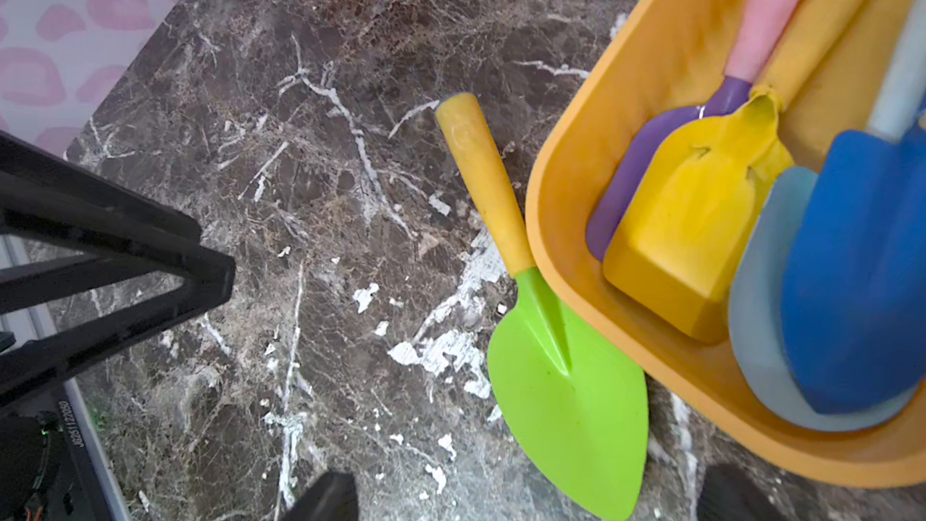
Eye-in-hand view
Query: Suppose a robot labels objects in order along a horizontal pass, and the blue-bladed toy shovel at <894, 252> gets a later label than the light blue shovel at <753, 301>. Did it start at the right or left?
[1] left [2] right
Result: [1]
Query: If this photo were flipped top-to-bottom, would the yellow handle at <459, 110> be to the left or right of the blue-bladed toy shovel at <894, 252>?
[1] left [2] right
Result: [1]
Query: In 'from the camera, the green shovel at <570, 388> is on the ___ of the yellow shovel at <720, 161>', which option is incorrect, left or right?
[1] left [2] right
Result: [2]
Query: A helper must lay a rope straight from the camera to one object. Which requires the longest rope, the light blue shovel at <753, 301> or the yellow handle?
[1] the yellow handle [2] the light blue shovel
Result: [1]
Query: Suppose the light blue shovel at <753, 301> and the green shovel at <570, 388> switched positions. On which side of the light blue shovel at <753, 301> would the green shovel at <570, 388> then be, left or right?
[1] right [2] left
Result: [1]
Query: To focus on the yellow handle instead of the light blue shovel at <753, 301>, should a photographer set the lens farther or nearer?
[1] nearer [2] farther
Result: [2]
